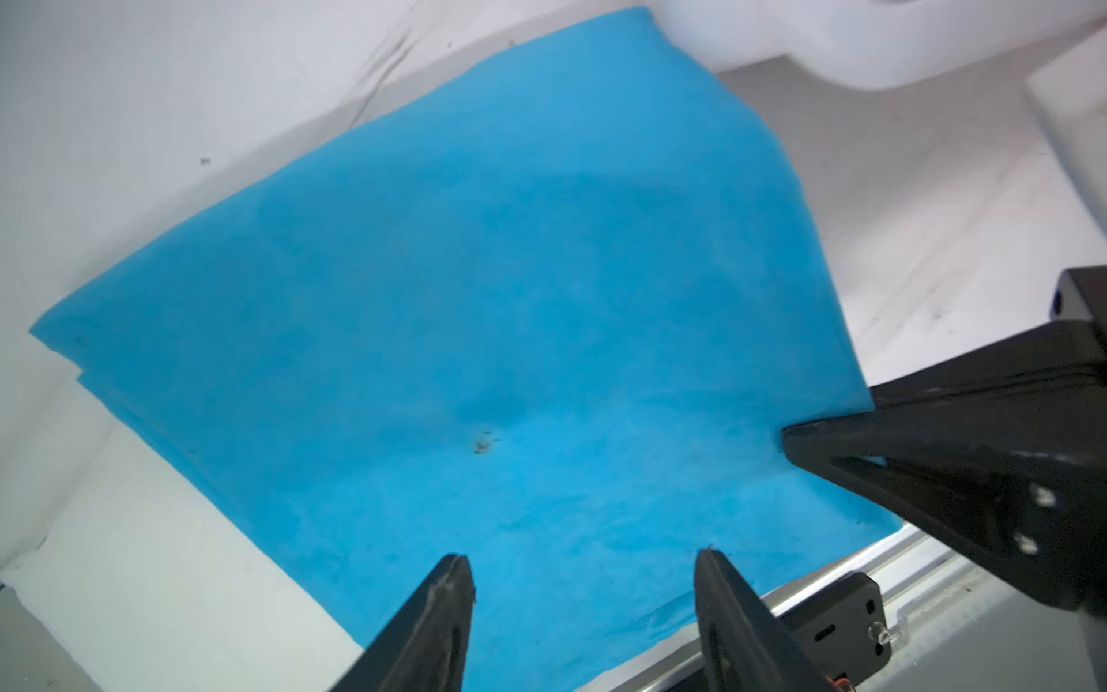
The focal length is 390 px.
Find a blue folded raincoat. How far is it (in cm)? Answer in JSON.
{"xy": [479, 287], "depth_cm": 13.5}
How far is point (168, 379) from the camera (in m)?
0.127
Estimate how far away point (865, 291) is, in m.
0.209
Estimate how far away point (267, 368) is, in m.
0.132
